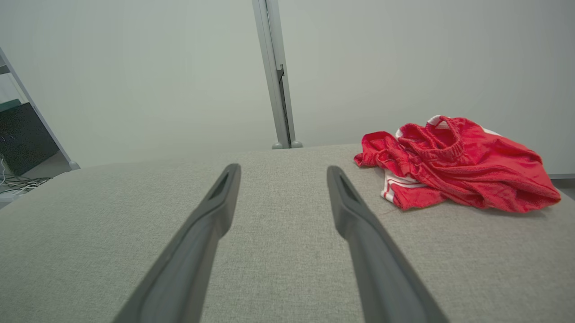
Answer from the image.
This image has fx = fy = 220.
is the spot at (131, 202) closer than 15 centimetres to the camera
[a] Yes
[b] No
b
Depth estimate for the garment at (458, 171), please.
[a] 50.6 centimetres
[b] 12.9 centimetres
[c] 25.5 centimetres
c
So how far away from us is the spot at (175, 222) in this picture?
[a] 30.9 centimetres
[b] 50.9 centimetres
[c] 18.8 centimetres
a
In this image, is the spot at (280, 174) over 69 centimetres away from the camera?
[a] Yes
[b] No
b
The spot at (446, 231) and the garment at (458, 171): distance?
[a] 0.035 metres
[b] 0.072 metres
b
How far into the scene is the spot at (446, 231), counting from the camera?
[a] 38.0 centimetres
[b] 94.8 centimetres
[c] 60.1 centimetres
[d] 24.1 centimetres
d
